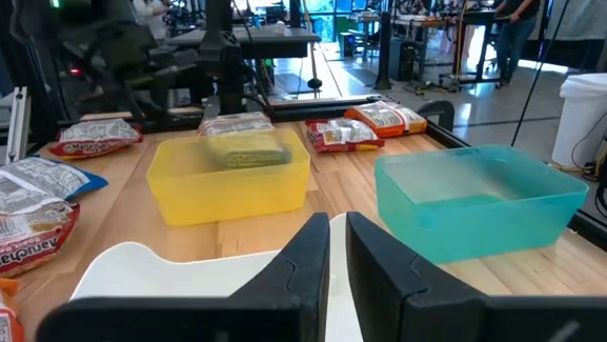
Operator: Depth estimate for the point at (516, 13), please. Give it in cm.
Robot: 360.3 cm.
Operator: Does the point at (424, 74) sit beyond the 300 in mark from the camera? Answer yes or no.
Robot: No.
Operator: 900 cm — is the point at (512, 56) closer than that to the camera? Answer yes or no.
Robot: Yes.
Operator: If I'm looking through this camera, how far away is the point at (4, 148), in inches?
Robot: 26.8 in.
